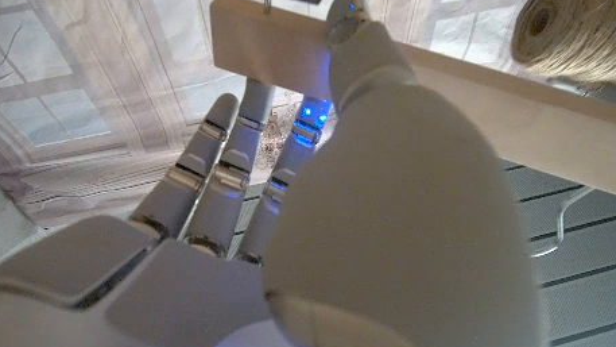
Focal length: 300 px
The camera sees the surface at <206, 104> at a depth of 0.66 meters.
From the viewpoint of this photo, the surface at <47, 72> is 0.53 meters away.
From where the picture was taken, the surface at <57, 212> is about 0.77 meters away.
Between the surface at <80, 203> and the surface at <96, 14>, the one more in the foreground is the surface at <96, 14>.
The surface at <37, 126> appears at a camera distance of 0.59 meters.
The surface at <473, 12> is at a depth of 0.67 meters.
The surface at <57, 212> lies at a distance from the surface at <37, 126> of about 0.29 meters.
